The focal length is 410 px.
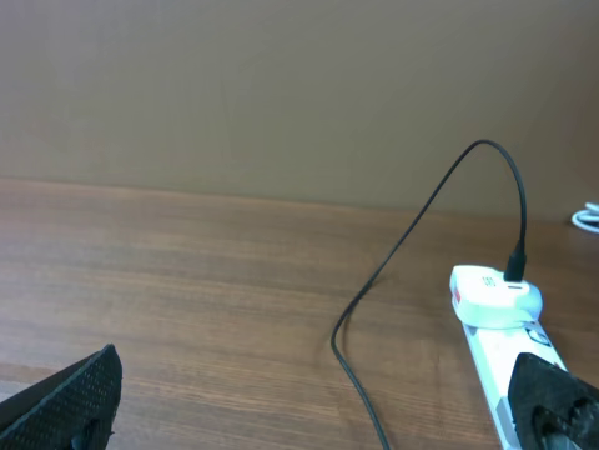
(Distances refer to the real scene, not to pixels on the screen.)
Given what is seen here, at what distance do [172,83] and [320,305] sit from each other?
397 millimetres

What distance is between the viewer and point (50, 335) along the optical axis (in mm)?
364

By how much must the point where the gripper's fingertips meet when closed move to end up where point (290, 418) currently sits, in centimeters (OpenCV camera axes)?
(-1.0, 10.4, 19.5)

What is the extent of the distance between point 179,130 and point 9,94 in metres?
0.274

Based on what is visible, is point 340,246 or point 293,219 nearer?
point 340,246

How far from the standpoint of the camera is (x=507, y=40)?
49.7cm

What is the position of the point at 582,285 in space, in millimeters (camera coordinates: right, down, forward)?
(319, 68, 440)

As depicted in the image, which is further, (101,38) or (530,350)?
(101,38)

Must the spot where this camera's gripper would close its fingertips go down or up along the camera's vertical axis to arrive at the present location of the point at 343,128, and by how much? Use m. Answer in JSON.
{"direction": "up", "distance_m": 0.174}

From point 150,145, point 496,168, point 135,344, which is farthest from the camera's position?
point 150,145

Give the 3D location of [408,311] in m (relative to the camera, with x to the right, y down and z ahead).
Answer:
(0.109, 0.086, 0.398)

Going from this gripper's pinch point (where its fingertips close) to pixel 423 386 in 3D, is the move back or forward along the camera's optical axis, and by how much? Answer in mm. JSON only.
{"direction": "forward", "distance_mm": 220}

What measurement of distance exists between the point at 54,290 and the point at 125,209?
0.202 metres

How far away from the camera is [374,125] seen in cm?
57.2

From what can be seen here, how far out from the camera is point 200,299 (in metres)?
0.412

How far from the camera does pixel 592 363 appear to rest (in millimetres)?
337

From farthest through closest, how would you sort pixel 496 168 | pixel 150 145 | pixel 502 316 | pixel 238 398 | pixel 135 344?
pixel 150 145 > pixel 496 168 > pixel 135 344 > pixel 502 316 > pixel 238 398

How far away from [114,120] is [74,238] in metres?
0.207

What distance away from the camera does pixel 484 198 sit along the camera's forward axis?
594mm

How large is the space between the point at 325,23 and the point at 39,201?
0.493m

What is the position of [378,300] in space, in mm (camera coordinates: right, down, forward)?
(82, 78, 414)

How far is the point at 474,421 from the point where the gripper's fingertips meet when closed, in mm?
252

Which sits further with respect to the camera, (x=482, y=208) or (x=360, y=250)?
(x=482, y=208)

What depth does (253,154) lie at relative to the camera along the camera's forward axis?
24.44 inches

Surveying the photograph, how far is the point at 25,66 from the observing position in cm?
61.5

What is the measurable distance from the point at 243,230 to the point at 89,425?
0.466 meters

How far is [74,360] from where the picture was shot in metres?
0.337
